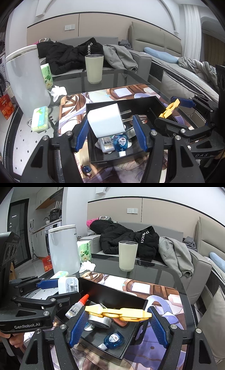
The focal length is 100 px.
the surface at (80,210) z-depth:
1.301 meters
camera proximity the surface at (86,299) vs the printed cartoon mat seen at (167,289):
the surface at (86,299)
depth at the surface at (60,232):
0.294 meters
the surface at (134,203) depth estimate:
1.092 meters
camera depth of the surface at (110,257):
0.600 meters
